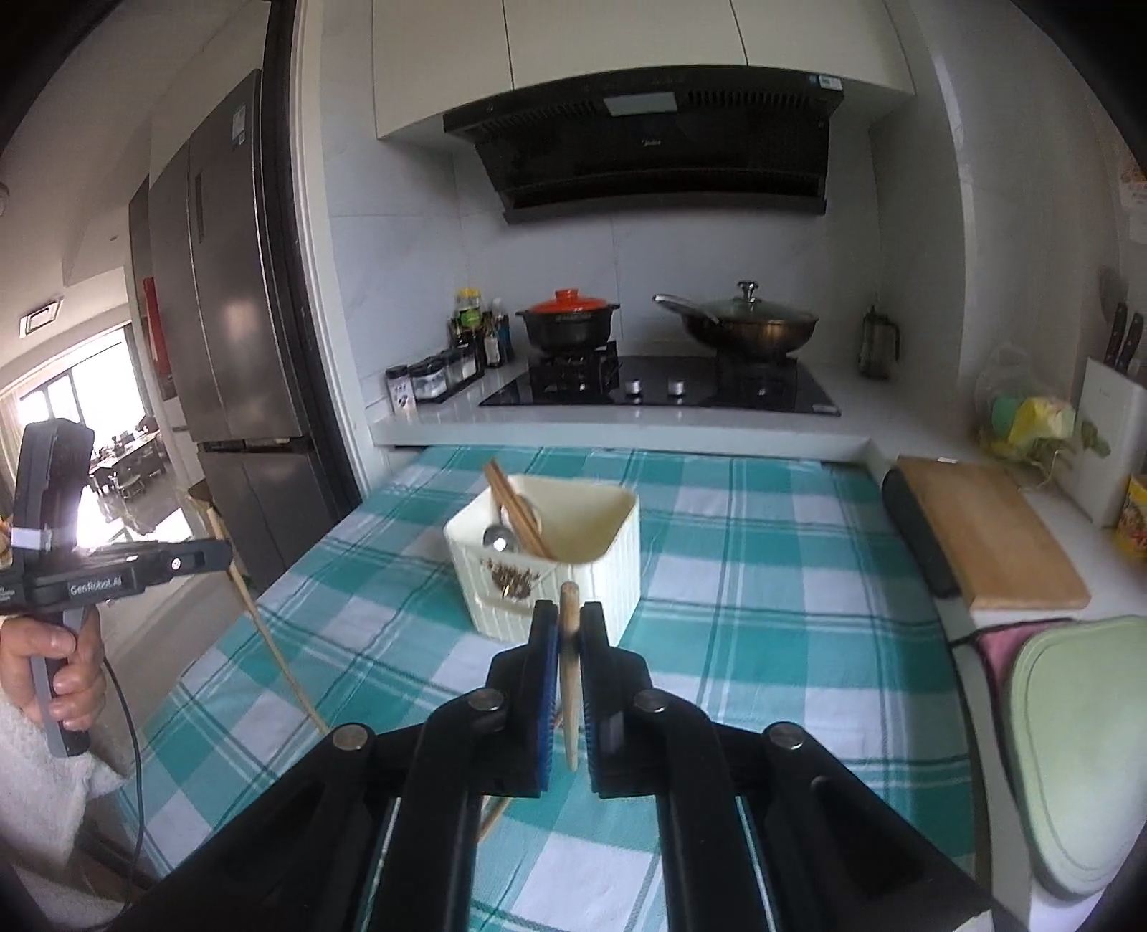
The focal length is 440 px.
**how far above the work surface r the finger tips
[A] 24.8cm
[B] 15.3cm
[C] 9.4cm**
[A]

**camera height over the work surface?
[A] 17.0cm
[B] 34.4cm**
[B]

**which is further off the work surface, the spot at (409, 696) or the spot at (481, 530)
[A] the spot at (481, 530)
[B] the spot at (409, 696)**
[A]

